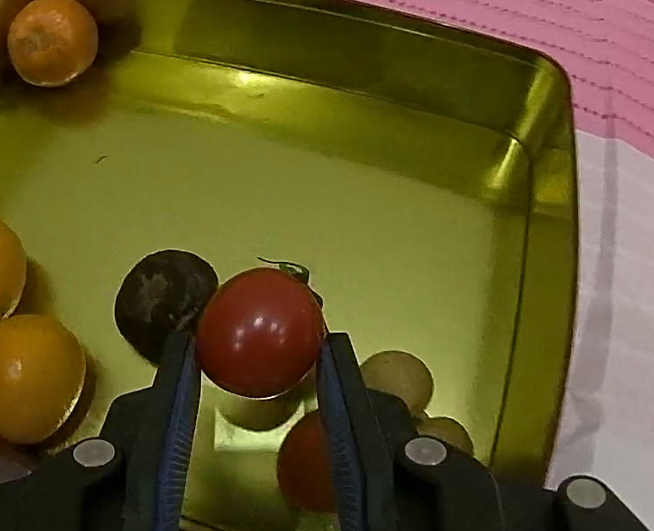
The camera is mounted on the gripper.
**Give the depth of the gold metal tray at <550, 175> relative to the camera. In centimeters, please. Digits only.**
17.8

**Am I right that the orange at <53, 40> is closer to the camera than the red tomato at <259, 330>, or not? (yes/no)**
no

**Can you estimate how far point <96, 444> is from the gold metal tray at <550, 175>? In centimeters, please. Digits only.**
16.3

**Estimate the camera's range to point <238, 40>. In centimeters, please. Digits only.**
21.3

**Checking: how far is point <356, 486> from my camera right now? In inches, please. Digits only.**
3.2

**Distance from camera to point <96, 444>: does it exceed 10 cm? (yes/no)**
no

